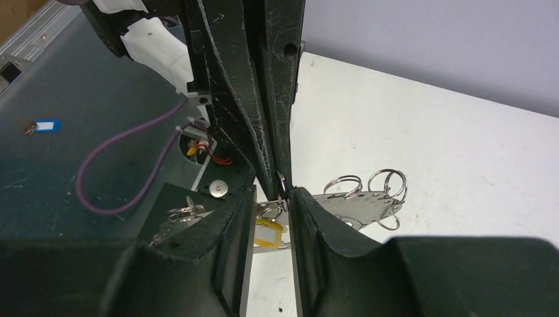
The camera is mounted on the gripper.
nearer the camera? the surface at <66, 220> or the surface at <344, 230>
the surface at <344, 230>
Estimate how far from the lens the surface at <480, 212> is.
approx. 18.3 inches
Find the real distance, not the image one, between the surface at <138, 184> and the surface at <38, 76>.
approx. 13.0 inches
